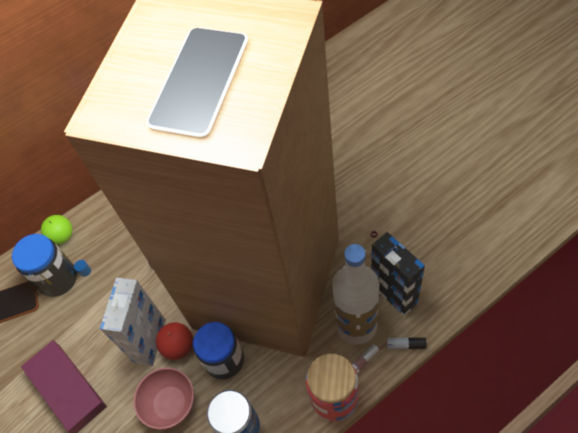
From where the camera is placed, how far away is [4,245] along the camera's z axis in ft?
5.058

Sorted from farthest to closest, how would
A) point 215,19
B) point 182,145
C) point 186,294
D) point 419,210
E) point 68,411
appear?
1. point 419,210
2. point 68,411
3. point 186,294
4. point 215,19
5. point 182,145

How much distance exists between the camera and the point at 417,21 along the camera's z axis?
5.237 ft

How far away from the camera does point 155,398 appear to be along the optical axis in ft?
3.904

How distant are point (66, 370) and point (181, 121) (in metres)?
0.694

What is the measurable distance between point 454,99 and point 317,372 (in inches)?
28.87

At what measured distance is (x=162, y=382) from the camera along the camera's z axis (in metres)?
1.196

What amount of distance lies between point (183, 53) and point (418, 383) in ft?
4.944

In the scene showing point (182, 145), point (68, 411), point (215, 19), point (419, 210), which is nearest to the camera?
point (182, 145)

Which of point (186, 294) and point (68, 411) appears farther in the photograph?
point (68, 411)

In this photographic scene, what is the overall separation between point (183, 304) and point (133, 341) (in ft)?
0.340

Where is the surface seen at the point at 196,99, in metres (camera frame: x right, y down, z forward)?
(-0.101, -0.129, 0.718)

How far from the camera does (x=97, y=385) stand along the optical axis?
121.8 centimetres

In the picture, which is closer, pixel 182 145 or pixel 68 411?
pixel 182 145

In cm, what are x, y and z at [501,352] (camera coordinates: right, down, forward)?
(65.3, 41.8, 201.0)

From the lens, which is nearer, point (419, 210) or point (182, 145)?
point (182, 145)

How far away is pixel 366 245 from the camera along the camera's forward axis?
51.47 inches

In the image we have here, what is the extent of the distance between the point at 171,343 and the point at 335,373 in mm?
314

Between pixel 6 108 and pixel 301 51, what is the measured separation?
78.5 centimetres

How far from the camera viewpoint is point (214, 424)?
1.052 meters

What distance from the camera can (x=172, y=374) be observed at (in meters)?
1.190

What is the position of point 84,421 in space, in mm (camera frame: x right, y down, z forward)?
(-365, 365, 1166)

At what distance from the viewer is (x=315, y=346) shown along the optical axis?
1.215 m
